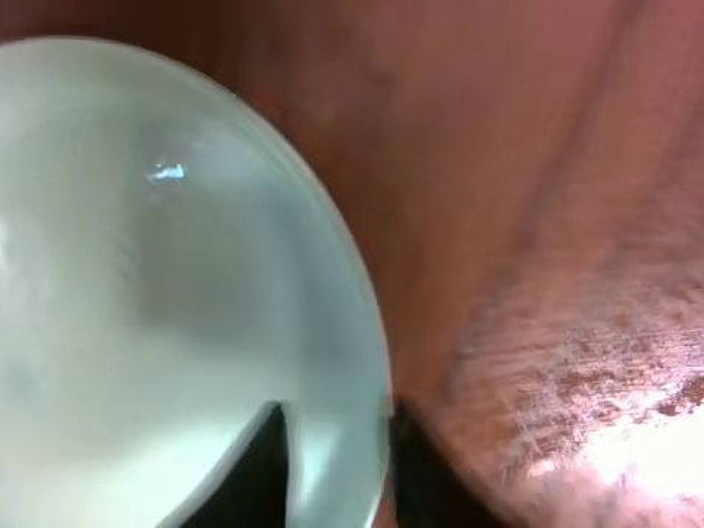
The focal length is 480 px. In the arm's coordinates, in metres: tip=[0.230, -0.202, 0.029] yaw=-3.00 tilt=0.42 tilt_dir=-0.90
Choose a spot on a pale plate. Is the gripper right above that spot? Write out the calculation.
Pale plate: at (116, 291)
Going straight down, the gripper lands at: (355, 381)
Error right in the image ~ -0.074 m
Error up in the image ~ 0.022 m
Image right, in the arm's axes = (cos(yaw), sin(yaw)) = (cos(-3.00), sin(-3.00)) = (-0.990, -0.141)
Image up, in the arm's axes = (-sin(yaw), cos(yaw)) = (0.141, -0.990)
Move = error right * image right + error up * image up = -0.074 * (-0.990, -0.141) + 0.022 * (0.141, -0.990) = (0.076, -0.011) m
Target = tip + move = (0.230, -0.202) + (0.076, -0.011) = (0.306, -0.213) m
Distance to move = sqrt(0.076**2 + (-0.011)**2) = 0.077 m
Lined up (within 0.02 m)? 0.077 >= 0.02, so no
